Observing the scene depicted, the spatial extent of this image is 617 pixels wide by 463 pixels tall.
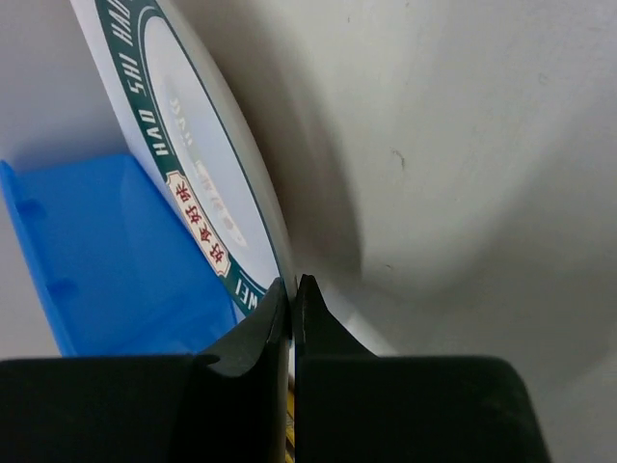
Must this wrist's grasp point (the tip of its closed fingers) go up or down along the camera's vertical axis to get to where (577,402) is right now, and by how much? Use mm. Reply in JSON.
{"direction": "down", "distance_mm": 18}

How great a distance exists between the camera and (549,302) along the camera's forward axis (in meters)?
0.077

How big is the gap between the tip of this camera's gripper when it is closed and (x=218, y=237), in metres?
0.083

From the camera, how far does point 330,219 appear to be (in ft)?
0.457

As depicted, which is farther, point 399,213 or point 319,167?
point 319,167

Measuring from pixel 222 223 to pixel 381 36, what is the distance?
5.49 inches

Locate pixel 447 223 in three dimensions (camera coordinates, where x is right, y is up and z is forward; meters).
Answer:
(0.033, 0.003, 0.091)

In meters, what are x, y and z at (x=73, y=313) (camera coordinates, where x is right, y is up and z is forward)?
(-0.181, -0.060, 0.289)

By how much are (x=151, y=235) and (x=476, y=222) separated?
1.073 feet

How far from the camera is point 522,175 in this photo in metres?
0.070

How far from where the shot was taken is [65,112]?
1.347ft

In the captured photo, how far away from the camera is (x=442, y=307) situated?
0.352 ft

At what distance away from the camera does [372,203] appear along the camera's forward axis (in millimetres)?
113

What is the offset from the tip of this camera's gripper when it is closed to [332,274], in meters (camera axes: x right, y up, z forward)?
(0.014, 0.003, 0.010)

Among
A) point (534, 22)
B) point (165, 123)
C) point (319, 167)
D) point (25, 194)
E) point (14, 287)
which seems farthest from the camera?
point (14, 287)

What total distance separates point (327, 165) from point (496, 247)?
5.9 centimetres

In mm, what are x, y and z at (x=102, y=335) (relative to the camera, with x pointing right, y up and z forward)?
(-155, -75, 282)

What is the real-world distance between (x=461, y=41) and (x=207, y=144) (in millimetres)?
122

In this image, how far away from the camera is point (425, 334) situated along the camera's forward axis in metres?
0.121

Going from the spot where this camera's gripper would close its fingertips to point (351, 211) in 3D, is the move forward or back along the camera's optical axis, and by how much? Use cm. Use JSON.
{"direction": "back", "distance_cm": 2.4}

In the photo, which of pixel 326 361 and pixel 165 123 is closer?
pixel 326 361

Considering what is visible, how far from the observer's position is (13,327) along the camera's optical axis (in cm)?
54.9

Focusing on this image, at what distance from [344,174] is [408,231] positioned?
28 mm

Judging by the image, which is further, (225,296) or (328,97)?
(225,296)

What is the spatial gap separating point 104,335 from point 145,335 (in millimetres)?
28

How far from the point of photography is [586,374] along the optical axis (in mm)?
78

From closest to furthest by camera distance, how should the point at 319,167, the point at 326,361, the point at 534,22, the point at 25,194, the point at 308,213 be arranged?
the point at 326,361, the point at 534,22, the point at 319,167, the point at 308,213, the point at 25,194
